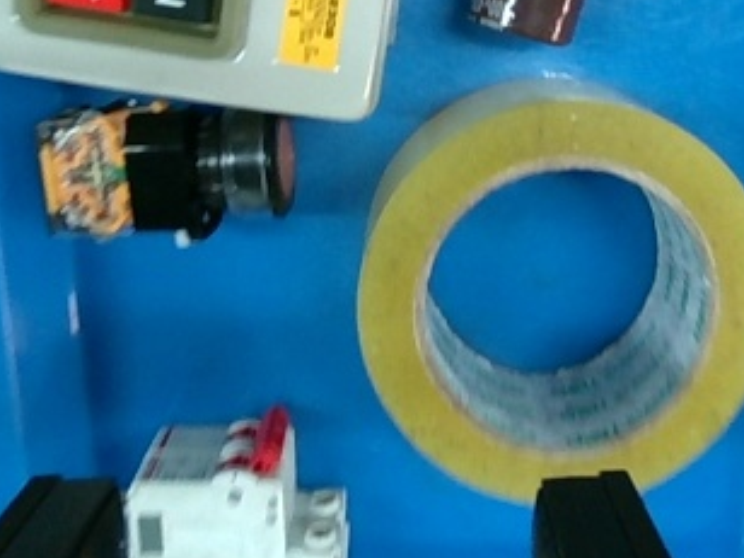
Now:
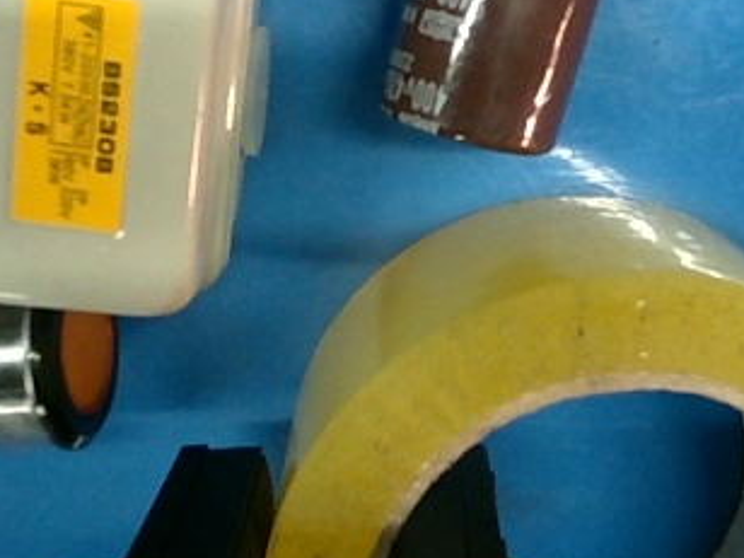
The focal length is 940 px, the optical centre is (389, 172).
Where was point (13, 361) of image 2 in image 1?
[254, 159]
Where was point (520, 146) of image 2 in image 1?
[550, 39]
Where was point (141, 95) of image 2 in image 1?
out of view
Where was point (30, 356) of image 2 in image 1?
[263, 157]
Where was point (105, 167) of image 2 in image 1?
[329, 35]
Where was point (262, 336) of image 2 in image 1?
[384, 165]
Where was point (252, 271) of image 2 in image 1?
[380, 123]
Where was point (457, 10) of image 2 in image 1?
out of view
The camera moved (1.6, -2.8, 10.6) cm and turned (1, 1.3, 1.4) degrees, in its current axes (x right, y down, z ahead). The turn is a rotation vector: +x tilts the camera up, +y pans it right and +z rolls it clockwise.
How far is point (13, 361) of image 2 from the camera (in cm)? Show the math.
Same point in image 1: (254, 159)
Lens distortion: small
With the camera's turn undone = (254, 159) rotated by (-1, -1.3, -1.4) degrees = (232, 179)
Shift in x = 232 - 13 = 219 px
Pixels from centre = 232 - 389 = -157 px
Depth = (focal length * move right - pixels from centre * move ahead) / shift = (940 * 1.6 - (-157) * 10.6) / 219 = (1504 - (-1664.2)) / 219 = 3168.2 / 219 = 14.5 cm
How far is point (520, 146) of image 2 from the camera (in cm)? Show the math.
Same point in image 1: (550, 39)
Lens distortion: small
With the camera's turn undone = (550, 39) rotated by (-1, -1.3, -1.4) degrees = (525, 53)
Shift in y = 53 - 146 = -93 px
Pixels from centre = 53 - 172 = -119 px
Depth = (focal length * move down - pixels from centre * move ahead) / shift = (940 * (-2.8) - (-119) * 10.6) / (-93) = (-2632 - (-1261.4)) / (-93) = -1370.6 / (-93) = 14.7 cm
